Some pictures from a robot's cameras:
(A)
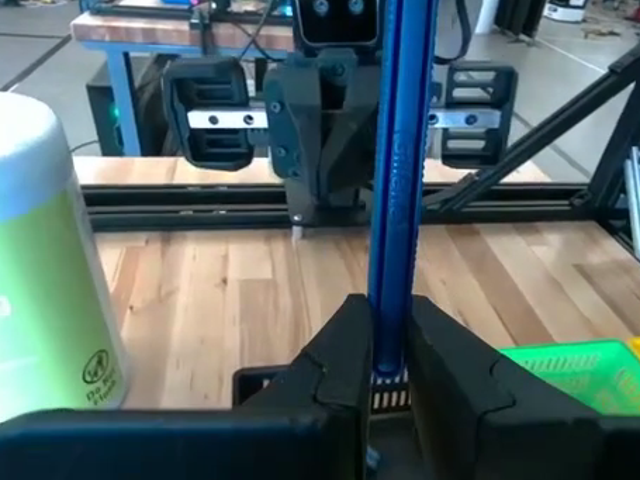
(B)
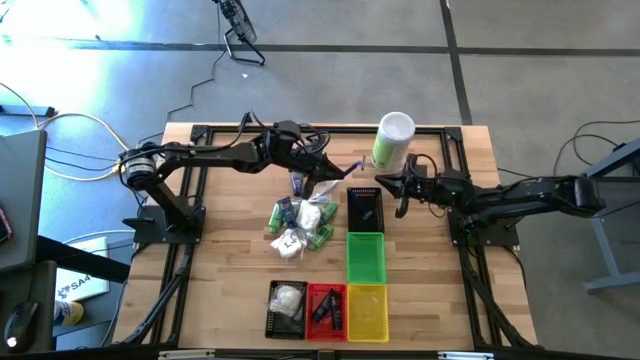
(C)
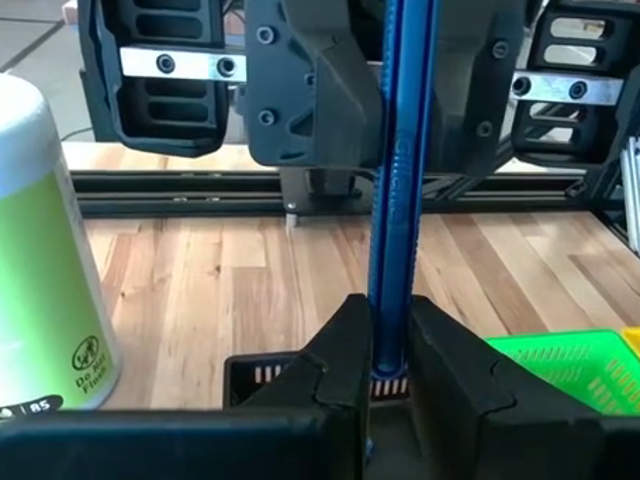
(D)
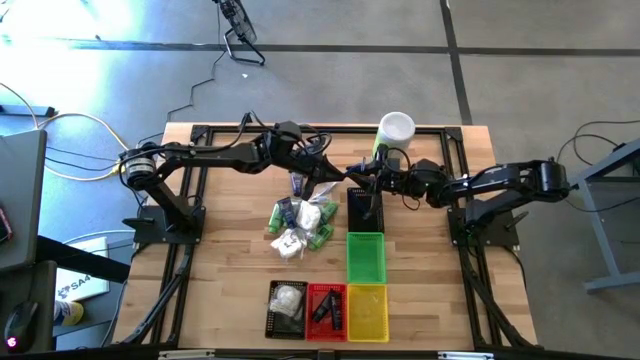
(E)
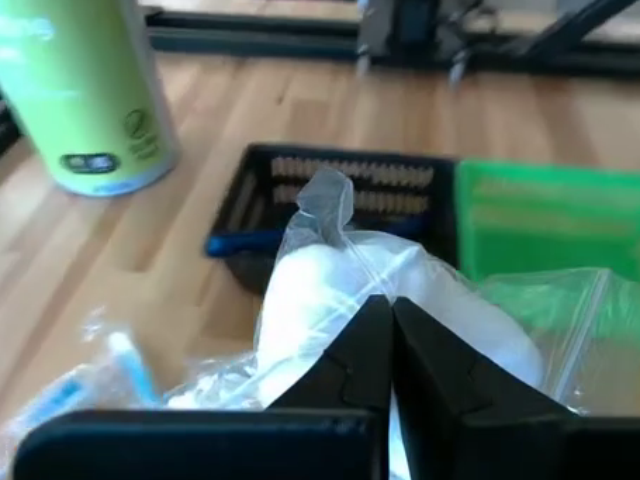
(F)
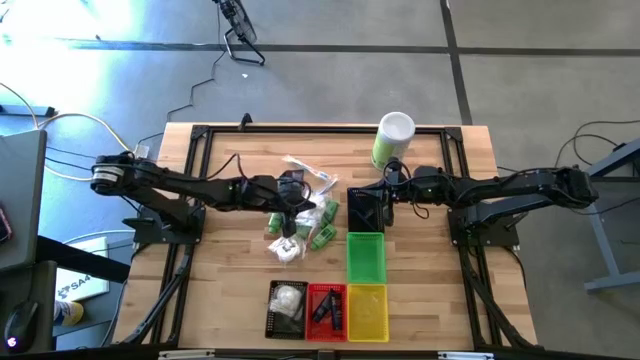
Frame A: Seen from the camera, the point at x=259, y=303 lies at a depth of 44.8 cm.
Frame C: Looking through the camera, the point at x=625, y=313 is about 45.5 cm away.
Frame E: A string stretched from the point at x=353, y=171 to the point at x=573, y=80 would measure 34.5 cm.
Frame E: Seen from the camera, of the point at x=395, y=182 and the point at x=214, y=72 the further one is the point at x=214, y=72.
